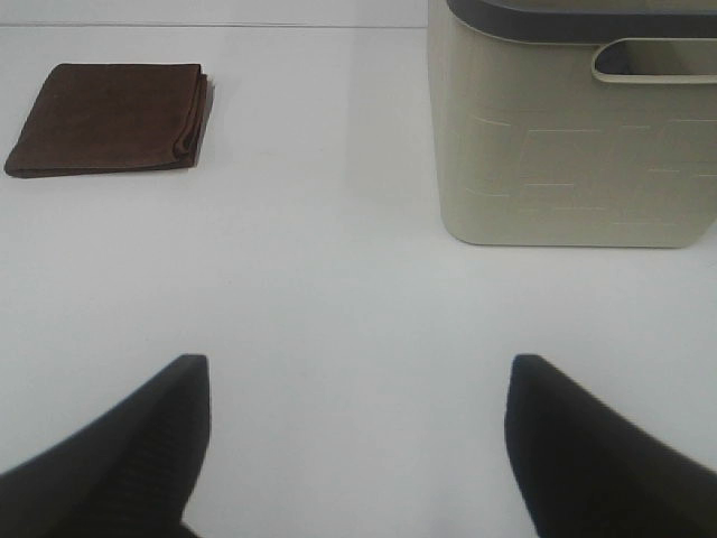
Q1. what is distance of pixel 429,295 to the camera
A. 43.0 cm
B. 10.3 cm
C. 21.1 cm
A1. A

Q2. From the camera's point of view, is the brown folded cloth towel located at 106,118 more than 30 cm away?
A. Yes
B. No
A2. A

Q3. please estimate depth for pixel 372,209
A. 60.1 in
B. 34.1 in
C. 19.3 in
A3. C

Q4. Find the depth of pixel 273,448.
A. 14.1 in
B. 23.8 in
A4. A

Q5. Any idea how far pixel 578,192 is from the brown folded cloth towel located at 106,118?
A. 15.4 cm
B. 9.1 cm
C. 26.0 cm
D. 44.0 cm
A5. D

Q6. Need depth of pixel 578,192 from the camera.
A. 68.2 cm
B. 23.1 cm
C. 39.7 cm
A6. C

